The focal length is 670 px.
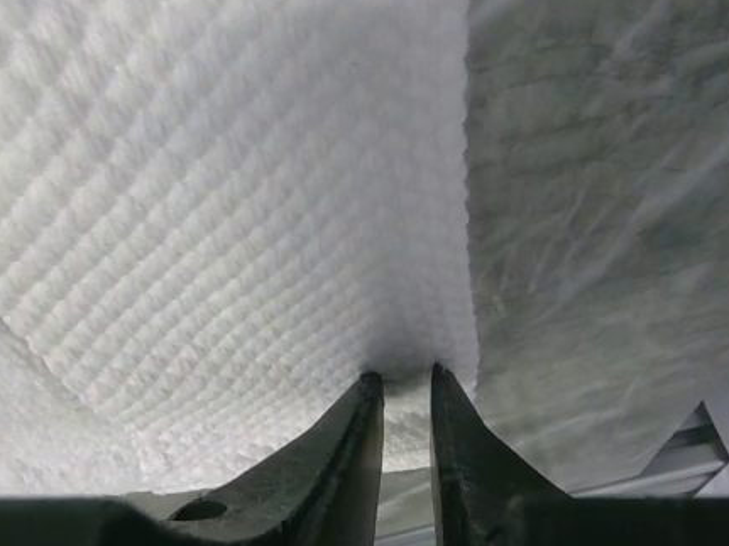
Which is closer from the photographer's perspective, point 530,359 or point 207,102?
point 207,102

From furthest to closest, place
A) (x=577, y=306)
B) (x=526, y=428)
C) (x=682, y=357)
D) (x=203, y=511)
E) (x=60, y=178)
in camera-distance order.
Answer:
(x=526, y=428)
(x=682, y=357)
(x=577, y=306)
(x=60, y=178)
(x=203, y=511)

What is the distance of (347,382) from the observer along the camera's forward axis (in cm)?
15.2

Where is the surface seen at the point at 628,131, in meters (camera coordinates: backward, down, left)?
(-0.099, -0.022, -0.040)

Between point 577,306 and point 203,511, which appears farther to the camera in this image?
point 577,306

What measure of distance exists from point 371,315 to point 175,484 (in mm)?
83

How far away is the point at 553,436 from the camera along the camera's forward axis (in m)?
0.206

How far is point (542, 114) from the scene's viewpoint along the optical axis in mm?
94

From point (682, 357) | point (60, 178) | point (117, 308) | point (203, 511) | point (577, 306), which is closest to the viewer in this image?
point (203, 511)

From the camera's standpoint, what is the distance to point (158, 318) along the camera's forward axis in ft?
0.401

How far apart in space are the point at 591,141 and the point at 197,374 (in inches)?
3.53

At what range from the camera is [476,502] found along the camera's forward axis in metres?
0.074

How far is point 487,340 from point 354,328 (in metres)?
0.031

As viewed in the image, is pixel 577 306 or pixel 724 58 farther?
pixel 577 306

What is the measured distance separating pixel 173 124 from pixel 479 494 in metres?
0.061

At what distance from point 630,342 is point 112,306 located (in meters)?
0.118

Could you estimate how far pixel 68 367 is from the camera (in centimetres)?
12.9

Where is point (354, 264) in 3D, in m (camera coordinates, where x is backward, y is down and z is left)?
(-0.120, -0.001, 0.002)

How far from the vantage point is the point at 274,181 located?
101 mm

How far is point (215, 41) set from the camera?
0.268 ft

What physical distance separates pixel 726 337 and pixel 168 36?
15.7cm

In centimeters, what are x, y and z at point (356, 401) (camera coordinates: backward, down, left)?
(-12.0, 2.3, 0.1)

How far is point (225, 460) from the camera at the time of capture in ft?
0.568
